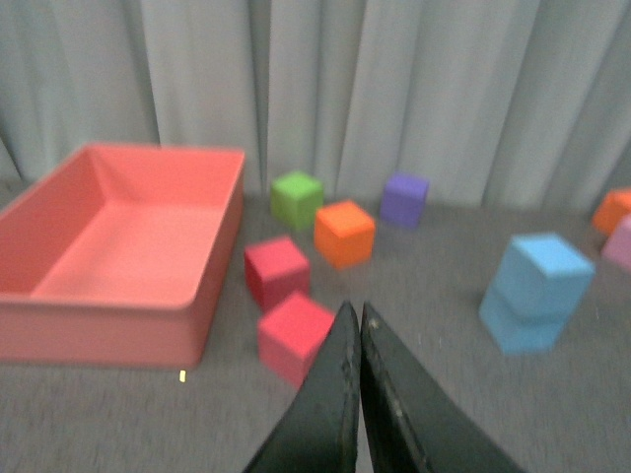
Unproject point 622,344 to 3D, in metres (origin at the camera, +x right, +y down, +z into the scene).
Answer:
(0.363, 0.120, 0.459)

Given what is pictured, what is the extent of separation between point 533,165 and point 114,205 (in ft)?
2.317

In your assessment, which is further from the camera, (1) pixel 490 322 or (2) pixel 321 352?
(1) pixel 490 322

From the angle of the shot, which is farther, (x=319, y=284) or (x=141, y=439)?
(x=319, y=284)

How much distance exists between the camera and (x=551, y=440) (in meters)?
0.356

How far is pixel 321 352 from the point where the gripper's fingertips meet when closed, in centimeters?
2.4

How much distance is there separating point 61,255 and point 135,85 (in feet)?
0.933

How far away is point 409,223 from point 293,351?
1.161 ft

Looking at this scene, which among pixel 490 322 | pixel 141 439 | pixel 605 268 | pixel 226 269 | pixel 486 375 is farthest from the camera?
pixel 605 268

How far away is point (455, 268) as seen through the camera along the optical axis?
22.03 inches

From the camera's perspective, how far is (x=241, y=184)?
585 millimetres

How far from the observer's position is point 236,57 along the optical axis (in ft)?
1.885

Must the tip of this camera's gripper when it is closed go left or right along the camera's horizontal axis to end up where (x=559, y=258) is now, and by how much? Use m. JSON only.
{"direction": "right", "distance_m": 0.232}

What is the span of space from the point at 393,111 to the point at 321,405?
0.608 meters

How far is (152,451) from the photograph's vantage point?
0.326 meters

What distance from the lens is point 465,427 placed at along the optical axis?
0.062 metres

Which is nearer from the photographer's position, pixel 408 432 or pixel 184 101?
pixel 408 432

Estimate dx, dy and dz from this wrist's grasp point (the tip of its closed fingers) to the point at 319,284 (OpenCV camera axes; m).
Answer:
(-0.002, 0.034, 0.414)

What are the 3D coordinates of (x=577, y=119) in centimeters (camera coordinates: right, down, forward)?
(41.7, -19.5, 62.0)

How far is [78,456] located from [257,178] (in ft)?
1.580

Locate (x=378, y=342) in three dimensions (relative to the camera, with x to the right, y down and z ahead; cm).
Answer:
(1.3, 2.1, 8.1)

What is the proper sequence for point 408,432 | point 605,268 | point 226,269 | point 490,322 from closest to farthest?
point 408,432 < point 490,322 < point 226,269 < point 605,268

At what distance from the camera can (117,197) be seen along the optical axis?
2.089 feet

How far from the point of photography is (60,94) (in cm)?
62.5

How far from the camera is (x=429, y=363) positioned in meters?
0.420

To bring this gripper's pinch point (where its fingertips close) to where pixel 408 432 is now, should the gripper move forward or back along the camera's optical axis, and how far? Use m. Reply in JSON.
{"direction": "back", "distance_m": 0.040}

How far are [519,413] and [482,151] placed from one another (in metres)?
0.431
